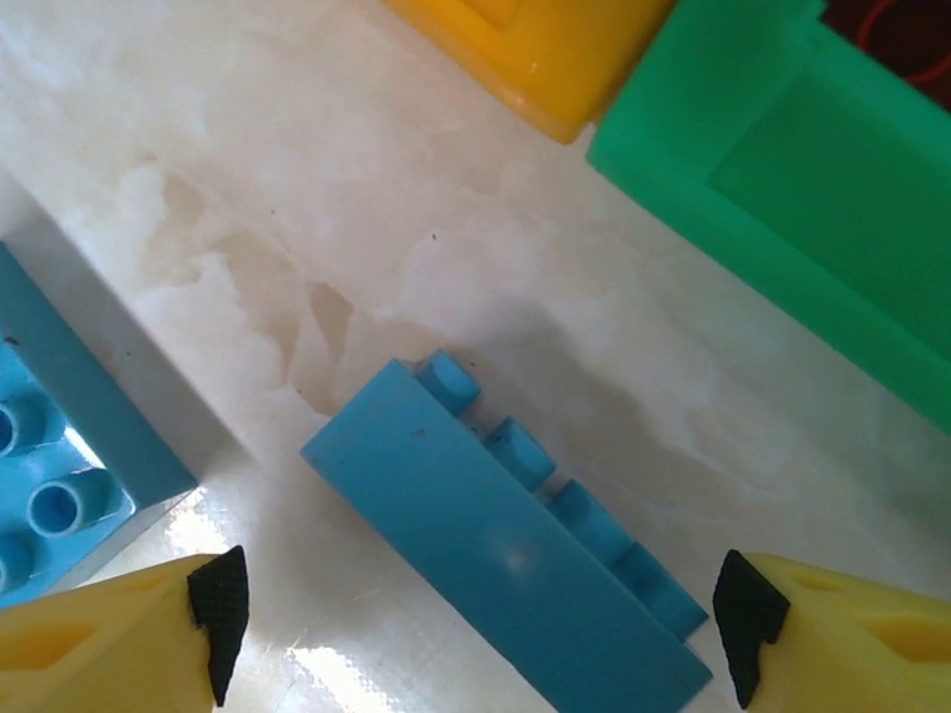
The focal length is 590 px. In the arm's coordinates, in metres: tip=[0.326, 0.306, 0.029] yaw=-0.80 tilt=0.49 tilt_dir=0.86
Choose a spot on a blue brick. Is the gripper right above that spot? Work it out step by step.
Blue brick: at (491, 565)
Spot straight below the gripper: (479, 583)
Offset right in the image ≈ 0.002 m
Offset up in the image ≈ 0.006 m
Image right, in the arm's axes = (cos(yaw), sin(yaw)) = (cos(-0.80), sin(-0.80)) = (0.697, -0.717)
Image up, in the arm's axes = (-sin(yaw), cos(yaw)) = (0.717, 0.697)
Move = offset right × image right + offset up × image up = 0.002 × (0.697, -0.717) + 0.006 × (0.717, 0.697) = (0.006, 0.003) m
New position = tip + move = (0.326, 0.306) + (0.006, 0.003) = (0.332, 0.309) m
Distance to move = √(0.006² + 0.003²) = 0.007 m
Lined up (within 0.02 m)? 0.007 < 0.02, so yes
